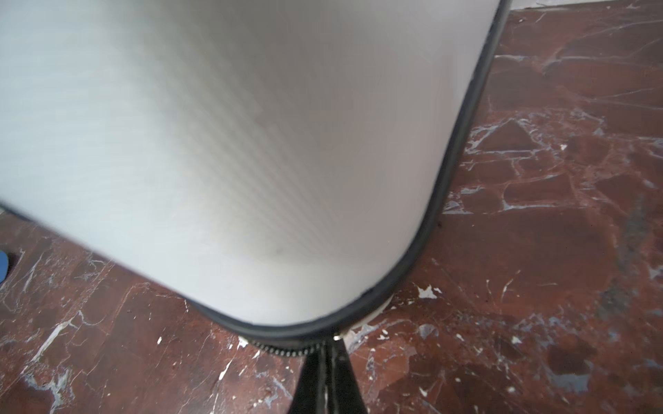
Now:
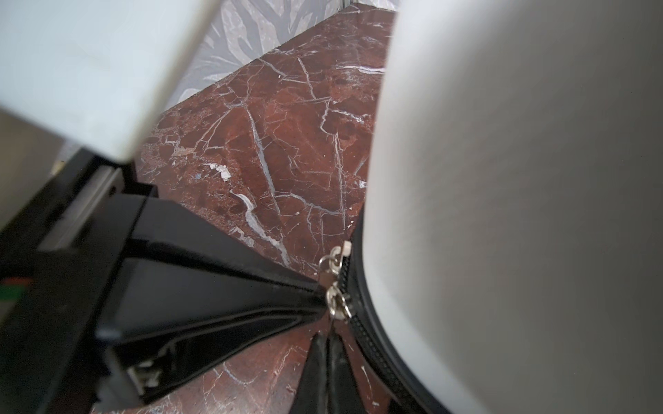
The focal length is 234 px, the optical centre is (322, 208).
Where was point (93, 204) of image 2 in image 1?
out of view
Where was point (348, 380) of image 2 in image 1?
on the gripper
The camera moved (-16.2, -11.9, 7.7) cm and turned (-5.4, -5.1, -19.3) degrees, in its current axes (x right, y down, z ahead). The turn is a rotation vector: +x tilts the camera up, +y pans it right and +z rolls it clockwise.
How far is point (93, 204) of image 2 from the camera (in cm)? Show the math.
Match in image 1: out of view, so can't triangulate
Depth ≈ 7.7 cm
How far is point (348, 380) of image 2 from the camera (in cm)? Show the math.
Match in image 1: it moves with the camera, so can't triangulate
Depth ≈ 6.7 cm
